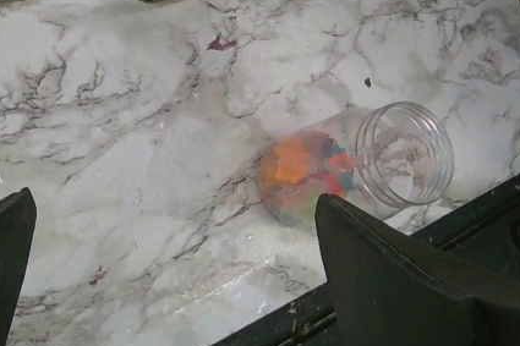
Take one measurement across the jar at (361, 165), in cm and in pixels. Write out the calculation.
Real span: about 13.6 cm
Edge pixels: (257, 180), (452, 152)
Apparent span = sqrt((452 - 257)^2 + (180 - 152)^2) = 197 px
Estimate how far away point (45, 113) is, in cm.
32.9
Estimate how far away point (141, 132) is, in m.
0.350
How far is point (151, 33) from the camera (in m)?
0.370
